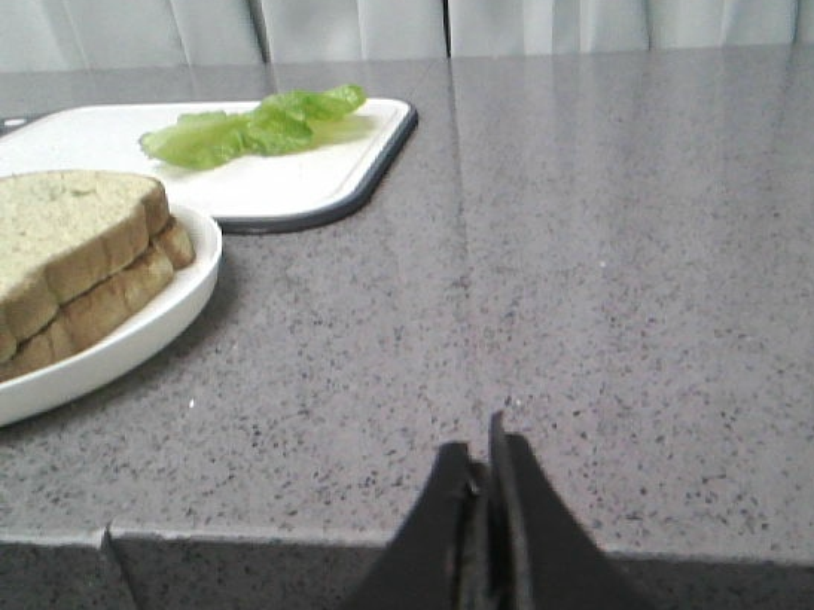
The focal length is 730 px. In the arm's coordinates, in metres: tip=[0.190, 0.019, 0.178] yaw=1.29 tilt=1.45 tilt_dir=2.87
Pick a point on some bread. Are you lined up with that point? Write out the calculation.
Bread: at (94, 246)
Going straight down, the gripper lands: below the picture
Error right in the picture ~ -0.156 m
Error up in the picture ~ 0.181 m
Picture right, in the arm's axes = (cos(yaw), sin(yaw)) = (cos(1.29), sin(1.29)) = (0.277, 0.961)
Picture up, in the arm's axes = (-sin(yaw), cos(yaw)) = (-0.961, 0.277)
Move = error right * picture right + error up * picture up = -0.156 * (0.277, 0.961) + 0.181 * (-0.961, 0.277) = (-0.217, -0.100) m
Goal = tip + move = (0.190, 0.019) + (-0.217, -0.100) = (-0.027, -0.081) m
Length of the move = sqrt((-0.217)**2 + (-0.100)**2) = 0.239 m
Lined up (within 0.02 m)? 0.239 >= 0.02, so no
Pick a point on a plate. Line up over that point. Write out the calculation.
Plate: at (48, 387)
Going straight down, the gripper lands: below the picture
Error right in the picture ~ -0.153 m
Error up in the picture ~ 0.120 m
Picture right, in the arm's axes = (cos(yaw), sin(yaw)) = (cos(1.29), sin(1.29)) = (0.277, 0.961)
Picture up, in the arm's axes = (-sin(yaw), cos(yaw)) = (-0.961, 0.277)
Move = error right * picture right + error up * picture up = -0.153 * (0.277, 0.961) + 0.120 * (-0.961, 0.277) = (-0.158, -0.114) m
Goal = tip + move = (0.190, 0.019) + (-0.158, -0.114) = (0.032, -0.095) m
Length of the move = sqrt((-0.158)**2 + (-0.114)**2) = 0.195 m
Already lined up (within 0.02 m)? 0.195 >= 0.02, so no
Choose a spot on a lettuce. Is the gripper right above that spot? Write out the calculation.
Lettuce: at (289, 122)
Going straight down, the gripper lands: below the picture
Error right in the picture ~ -0.128 m
Error up in the picture ~ 0.396 m
Picture right, in the arm's axes = (cos(yaw), sin(yaw)) = (cos(1.29), sin(1.29)) = (0.277, 0.961)
Picture up, in the arm's axes = (-sin(yaw), cos(yaw)) = (-0.961, 0.277)
Move = error right * picture right + error up * picture up = -0.128 * (0.277, 0.961) + 0.396 * (-0.961, 0.277) = (-0.416, -0.013) m
Goal = tip + move = (0.190, 0.019) + (-0.416, -0.013) = (-0.226, 0.006) m
Length of the move = sqrt((-0.416)**2 + (-0.013)**2) = 0.416 m
Lined up (within 0.02 m)? 0.416 >= 0.02, so no
